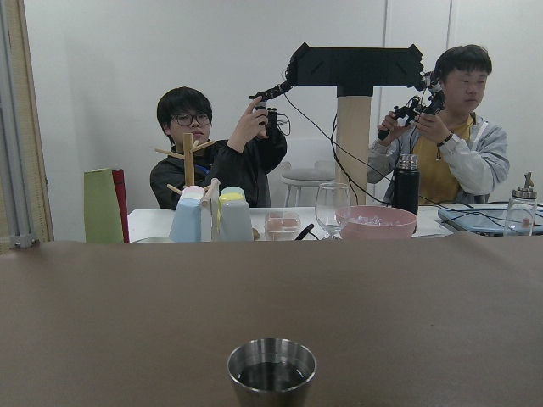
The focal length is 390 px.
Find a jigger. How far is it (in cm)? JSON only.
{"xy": [272, 370], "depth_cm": 23.0}
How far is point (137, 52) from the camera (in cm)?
239.6
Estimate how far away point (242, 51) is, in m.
2.466
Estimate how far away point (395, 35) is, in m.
2.516
